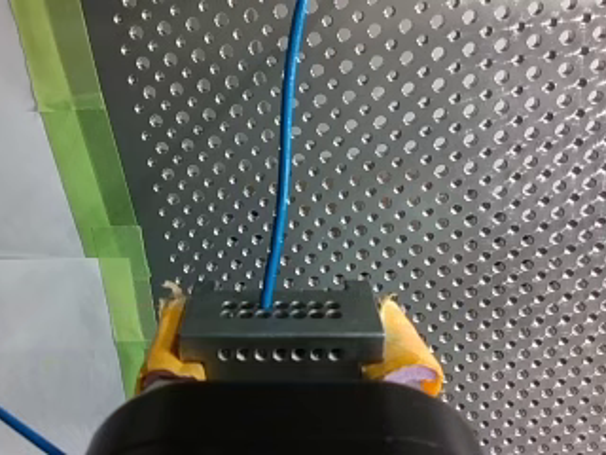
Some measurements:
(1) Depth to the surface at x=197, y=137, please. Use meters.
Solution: 0.415 meters
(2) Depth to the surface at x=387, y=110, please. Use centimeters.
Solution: 40.1 centimeters
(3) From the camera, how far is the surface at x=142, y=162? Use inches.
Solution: 16.7 inches
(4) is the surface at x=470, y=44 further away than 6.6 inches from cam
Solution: yes
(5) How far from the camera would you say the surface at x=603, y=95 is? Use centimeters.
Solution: 39.3 centimeters
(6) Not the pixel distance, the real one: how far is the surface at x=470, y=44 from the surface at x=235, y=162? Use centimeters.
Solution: 17.8 centimeters
